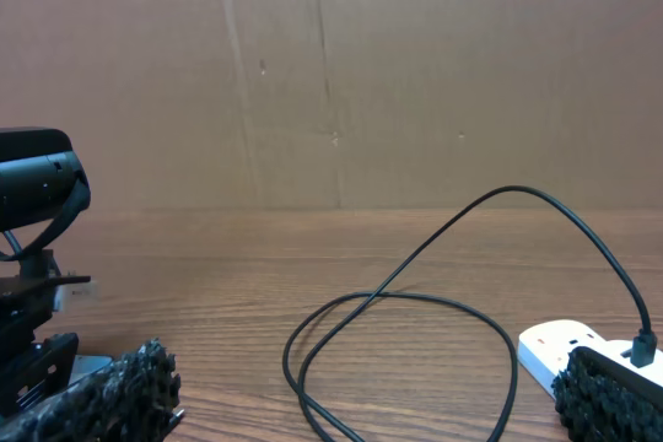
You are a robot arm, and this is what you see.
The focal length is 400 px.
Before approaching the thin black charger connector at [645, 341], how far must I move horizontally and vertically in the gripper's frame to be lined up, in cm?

16.0 centimeters right, 9.2 centimeters down

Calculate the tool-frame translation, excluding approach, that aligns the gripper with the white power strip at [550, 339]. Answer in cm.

13.9 centimeters right, 14.5 centimeters down

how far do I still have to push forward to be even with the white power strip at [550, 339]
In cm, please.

17.5 centimeters

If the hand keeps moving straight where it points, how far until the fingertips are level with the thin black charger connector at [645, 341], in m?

0.112 meters

